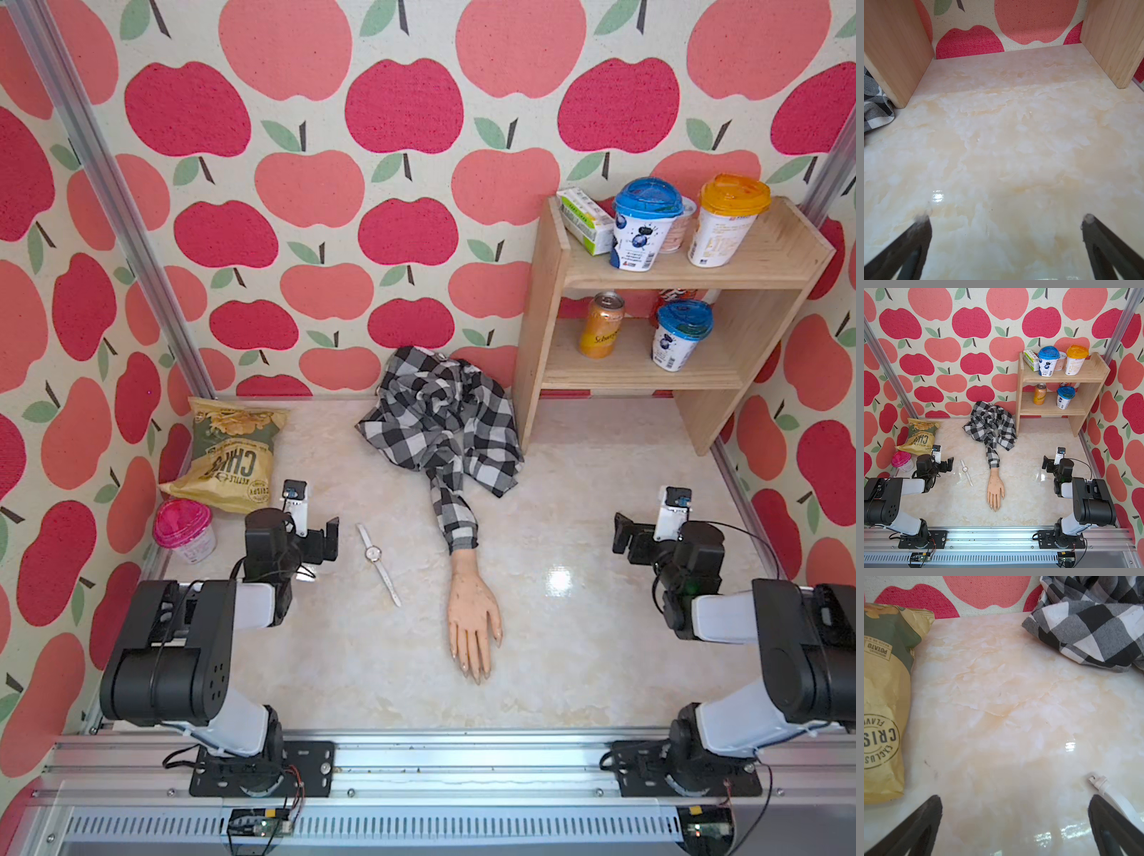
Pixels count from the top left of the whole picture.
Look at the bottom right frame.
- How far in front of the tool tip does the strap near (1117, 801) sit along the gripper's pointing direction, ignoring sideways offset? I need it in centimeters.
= 3.1
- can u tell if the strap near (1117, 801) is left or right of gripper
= right
